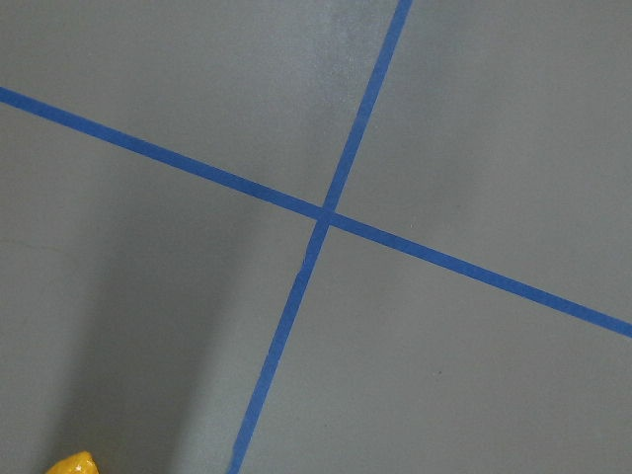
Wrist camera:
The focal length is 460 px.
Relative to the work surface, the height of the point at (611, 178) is 0.000 m.
